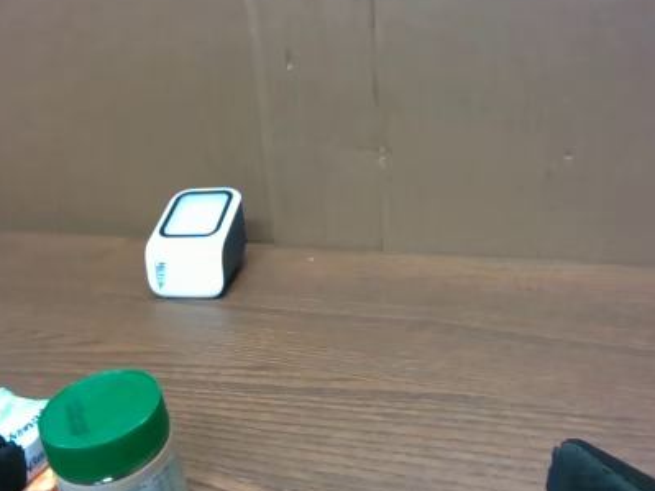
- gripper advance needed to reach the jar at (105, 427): 14.0 centimetres
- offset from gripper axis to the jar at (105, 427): 9.8 centimetres left, 11.5 centimetres down
